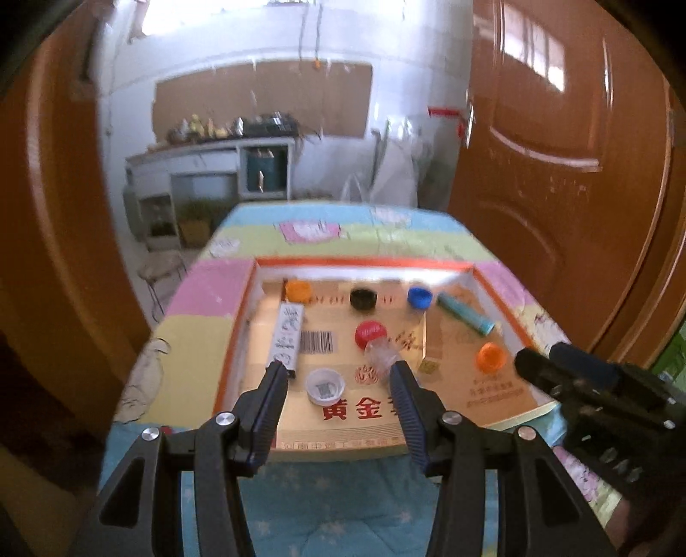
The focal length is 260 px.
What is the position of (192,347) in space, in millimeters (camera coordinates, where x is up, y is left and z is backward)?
(-47, 143, -222)

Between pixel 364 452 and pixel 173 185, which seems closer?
pixel 364 452

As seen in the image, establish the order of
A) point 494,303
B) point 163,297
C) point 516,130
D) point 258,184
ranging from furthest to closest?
point 258,184, point 163,297, point 516,130, point 494,303

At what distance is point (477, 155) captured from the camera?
77.7 centimetres

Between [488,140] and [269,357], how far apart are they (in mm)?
977

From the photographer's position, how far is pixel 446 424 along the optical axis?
73mm

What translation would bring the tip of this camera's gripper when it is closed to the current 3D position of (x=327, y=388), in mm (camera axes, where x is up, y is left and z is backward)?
(-38, 11, -74)

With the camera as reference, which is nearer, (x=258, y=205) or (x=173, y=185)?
(x=258, y=205)

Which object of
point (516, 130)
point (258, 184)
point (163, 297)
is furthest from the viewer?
point (258, 184)

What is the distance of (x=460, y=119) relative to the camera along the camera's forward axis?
79.3cm

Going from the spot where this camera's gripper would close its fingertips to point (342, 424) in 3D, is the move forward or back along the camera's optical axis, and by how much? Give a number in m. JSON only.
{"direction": "forward", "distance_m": 0.053}

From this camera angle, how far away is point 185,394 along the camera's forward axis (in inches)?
7.20

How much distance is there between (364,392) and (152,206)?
203.3 cm

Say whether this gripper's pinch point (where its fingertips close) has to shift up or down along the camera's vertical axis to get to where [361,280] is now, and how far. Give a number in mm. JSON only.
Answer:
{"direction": "up", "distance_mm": 59}

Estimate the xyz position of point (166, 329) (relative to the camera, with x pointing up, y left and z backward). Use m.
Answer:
(-0.032, 0.186, -0.235)

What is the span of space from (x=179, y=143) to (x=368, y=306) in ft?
5.791

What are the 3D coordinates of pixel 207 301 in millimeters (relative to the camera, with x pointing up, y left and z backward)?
(-3, 154, -279)

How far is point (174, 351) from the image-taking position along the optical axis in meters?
0.214

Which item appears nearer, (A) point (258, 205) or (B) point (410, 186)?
(A) point (258, 205)

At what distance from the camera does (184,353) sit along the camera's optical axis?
215mm

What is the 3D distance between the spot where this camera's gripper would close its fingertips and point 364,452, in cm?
6.6

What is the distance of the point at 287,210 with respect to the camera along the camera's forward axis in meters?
0.542

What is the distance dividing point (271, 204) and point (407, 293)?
1.368 ft

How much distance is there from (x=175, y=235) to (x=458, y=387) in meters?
2.000

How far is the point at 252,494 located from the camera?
0.434ft

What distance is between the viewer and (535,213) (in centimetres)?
55.9

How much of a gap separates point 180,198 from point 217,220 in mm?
353
